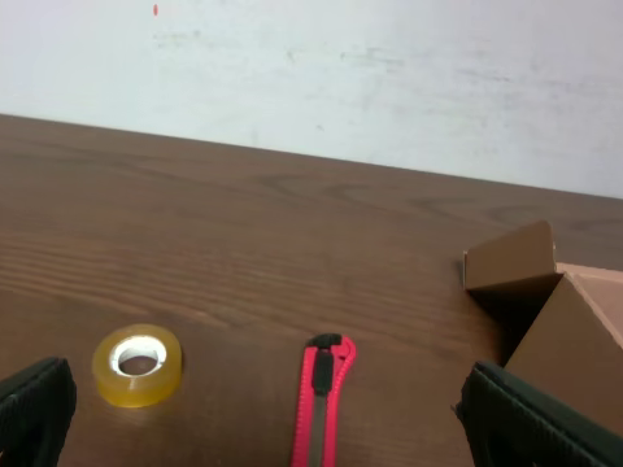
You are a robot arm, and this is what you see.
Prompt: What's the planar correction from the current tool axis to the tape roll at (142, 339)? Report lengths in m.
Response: 0.084 m left, 0.119 m down

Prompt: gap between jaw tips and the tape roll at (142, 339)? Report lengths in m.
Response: About 0.214 m

